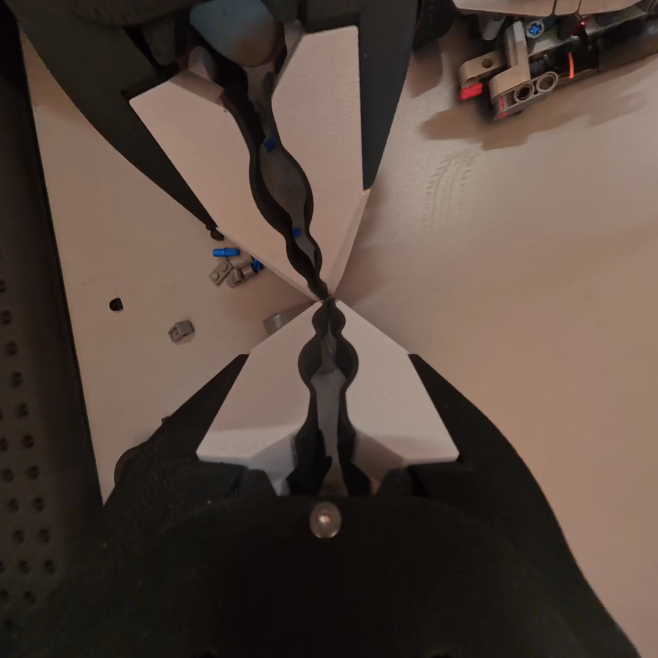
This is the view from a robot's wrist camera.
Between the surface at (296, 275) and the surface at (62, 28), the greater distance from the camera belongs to the surface at (296, 275).
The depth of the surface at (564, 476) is 138mm.
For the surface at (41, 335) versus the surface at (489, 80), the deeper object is the surface at (41, 335).
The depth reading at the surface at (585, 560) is 136mm.
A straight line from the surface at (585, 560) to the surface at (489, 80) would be 243mm long.
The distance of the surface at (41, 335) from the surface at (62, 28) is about 202mm.
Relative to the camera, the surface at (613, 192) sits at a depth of 130mm.
